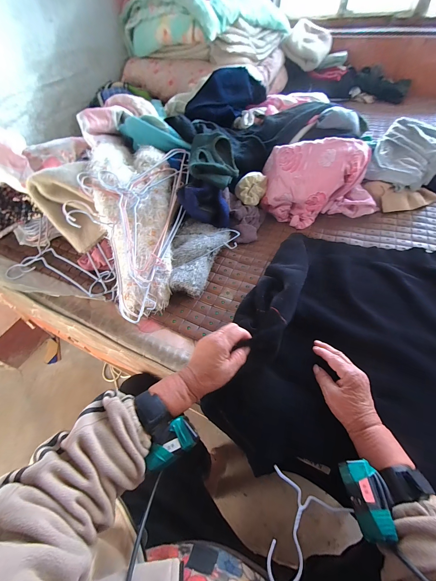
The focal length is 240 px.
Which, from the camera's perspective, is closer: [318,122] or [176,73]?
[318,122]

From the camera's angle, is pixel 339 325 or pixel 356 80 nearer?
pixel 339 325

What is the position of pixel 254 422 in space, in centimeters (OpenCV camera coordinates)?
(6.2, 22.5, 40.2)

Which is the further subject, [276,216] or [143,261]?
[276,216]

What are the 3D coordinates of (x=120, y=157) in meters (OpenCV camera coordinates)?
(-0.263, -0.359, 0.637)

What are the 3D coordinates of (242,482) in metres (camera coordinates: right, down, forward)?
(0.083, 0.665, 0.816)

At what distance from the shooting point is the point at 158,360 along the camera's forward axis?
1.563 ft

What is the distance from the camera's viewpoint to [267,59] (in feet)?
3.985

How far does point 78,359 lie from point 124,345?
83.1cm

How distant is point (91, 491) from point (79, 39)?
140.3cm

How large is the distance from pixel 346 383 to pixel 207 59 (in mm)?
1336

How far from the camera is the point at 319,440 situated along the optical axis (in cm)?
39.4

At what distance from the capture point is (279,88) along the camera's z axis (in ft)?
4.325

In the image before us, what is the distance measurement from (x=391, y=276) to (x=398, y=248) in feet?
0.431

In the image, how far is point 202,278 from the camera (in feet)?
1.837

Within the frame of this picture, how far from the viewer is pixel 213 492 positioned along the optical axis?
0.705 metres

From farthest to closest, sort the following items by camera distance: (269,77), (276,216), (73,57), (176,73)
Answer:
1. (269,77)
2. (176,73)
3. (73,57)
4. (276,216)

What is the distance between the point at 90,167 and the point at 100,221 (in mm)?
135

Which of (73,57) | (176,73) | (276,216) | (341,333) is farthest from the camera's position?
(176,73)

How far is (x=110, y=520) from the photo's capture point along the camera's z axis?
0.271 metres

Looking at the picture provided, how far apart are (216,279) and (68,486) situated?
453 millimetres

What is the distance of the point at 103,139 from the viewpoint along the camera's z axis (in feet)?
2.195

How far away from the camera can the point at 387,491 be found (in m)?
0.283
